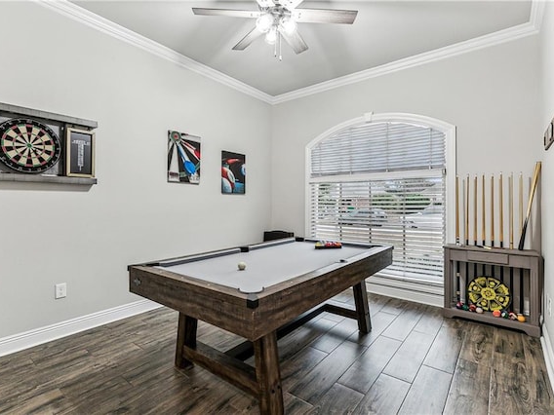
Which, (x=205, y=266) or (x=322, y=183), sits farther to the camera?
(x=322, y=183)

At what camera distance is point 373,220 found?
13.1ft

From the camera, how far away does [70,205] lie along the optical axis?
2634 mm

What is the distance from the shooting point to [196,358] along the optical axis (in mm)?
1969

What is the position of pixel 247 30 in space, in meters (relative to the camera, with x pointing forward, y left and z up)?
(3.05, 0.31, 1.80)

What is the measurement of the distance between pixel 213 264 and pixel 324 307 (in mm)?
1381

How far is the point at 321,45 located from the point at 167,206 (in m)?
2.49

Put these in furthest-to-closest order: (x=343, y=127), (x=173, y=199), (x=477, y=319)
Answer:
(x=343, y=127)
(x=173, y=199)
(x=477, y=319)

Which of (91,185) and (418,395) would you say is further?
(91,185)

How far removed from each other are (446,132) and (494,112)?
458mm

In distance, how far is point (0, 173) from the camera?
221 centimetres

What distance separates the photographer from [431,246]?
3590 millimetres

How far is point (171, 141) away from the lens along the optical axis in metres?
3.47

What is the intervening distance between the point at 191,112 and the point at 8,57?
5.81 ft

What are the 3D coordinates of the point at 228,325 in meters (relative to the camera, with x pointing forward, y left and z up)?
(1.38, 0.22, -0.55)

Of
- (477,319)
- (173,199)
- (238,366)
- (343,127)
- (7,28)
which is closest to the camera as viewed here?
(238,366)

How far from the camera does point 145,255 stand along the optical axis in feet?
10.6

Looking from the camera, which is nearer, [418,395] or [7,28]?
[418,395]

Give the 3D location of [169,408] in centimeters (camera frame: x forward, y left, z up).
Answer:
(170, 62, -115)

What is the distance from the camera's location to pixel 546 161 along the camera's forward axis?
8.40 feet

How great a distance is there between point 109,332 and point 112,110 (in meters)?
2.14

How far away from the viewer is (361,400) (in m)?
1.79

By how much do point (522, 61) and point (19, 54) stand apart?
4.57 metres
